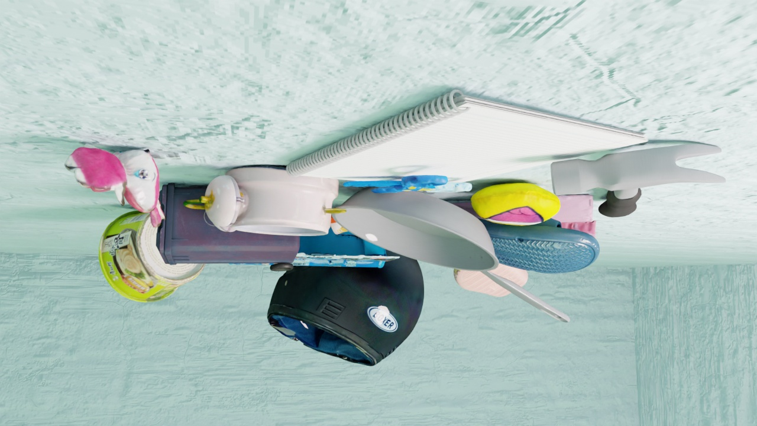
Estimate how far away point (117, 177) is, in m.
0.428
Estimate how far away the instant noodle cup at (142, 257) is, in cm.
83.0
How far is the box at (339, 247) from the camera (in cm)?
82.6
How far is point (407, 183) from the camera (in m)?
0.515
